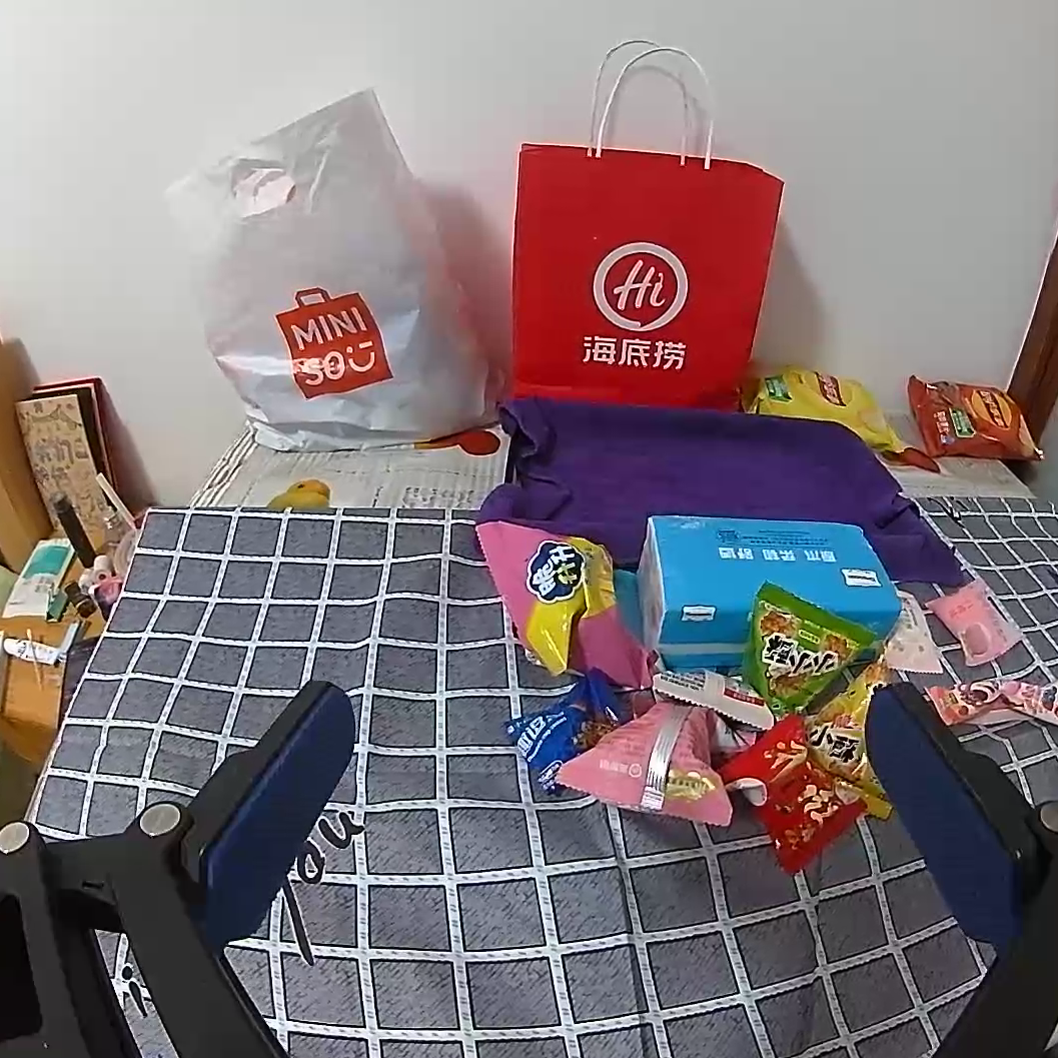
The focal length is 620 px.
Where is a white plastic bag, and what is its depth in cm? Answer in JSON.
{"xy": [341, 337], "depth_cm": 47.8}
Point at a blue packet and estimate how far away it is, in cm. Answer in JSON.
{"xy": [553, 735], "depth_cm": 29.7}
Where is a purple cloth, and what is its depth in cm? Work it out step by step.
Pixel: (586, 468)
Edge pixels: (507, 476), (915, 507)
Apparent span = √((915 − 507)² + (507 − 476)²) = 409 px
Real span ≈ 34.5 cm
Distance = focal length × real span / apparent span = 620 × 34.5 / 409 = 52.3 cm
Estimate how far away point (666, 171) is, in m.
0.457
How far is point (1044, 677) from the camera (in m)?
0.363
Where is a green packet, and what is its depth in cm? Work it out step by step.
Pixel: (803, 645)
Edge pixels: (772, 708), (819, 607)
Apparent span = √((819 − 772)² + (708 − 607)²) = 111 px
Real span ≈ 5.9 cm
Distance = focal length × real span / apparent span = 620 × 5.9 / 111 = 33.0 cm
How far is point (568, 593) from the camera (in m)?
0.330
